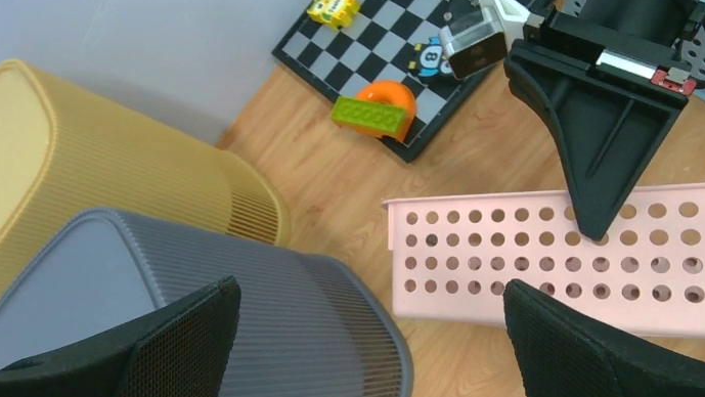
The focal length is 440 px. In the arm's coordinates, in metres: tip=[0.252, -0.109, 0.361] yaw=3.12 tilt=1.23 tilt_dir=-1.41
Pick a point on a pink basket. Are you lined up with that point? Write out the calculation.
Pink basket: pixel (688, 274)
Spot straight below the gripper: (477, 325)
Error right in the image ≈ 0.115 m
Error up in the image ≈ 0.023 m
Image right, in the arm's axes = (cos(yaw), sin(yaw)) = (cos(3.12), sin(3.12)) = (-1.000, 0.022)
Image up, in the arm's axes = (-sin(yaw), cos(yaw)) = (-0.022, -1.000)
Move = error right × image right + error up × image up = 0.115 × (-1.000, 0.022) + 0.023 × (-0.022, -1.000) = (-0.116, -0.020) m
Goal = tip + move = (0.252, -0.109) + (-0.116, -0.020) = (0.136, -0.129) m
Distance to move = √((-0.116)² + (-0.020)²) = 0.118 m
Lined up (within 0.02 m)? 0.118 ≥ 0.02, so no
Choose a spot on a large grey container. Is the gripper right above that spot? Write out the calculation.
Large grey container: pixel (317, 382)
Spot straight below the gripper: (477, 325)
Error right in the image ≈ -0.134 m
Error up in the image ≈ -0.039 m
Image right, in the arm's axes = (cos(yaw), sin(yaw)) = (cos(3.12), sin(3.12)) = (-1.000, 0.022)
Image up, in the arm's axes = (-sin(yaw), cos(yaw)) = (-0.022, -1.000)
Move = error right × image right + error up × image up = -0.134 × (-1.000, 0.022) + (-0.039) × (-0.022, -1.000) = (0.135, 0.036) m
Goal = tip + move = (0.252, -0.109) + (0.135, 0.036) = (0.387, -0.073) m
Distance to move = √(0.135² + 0.036²) = 0.140 m
Lined up (within 0.02 m)? 0.140 ≥ 0.02, so no
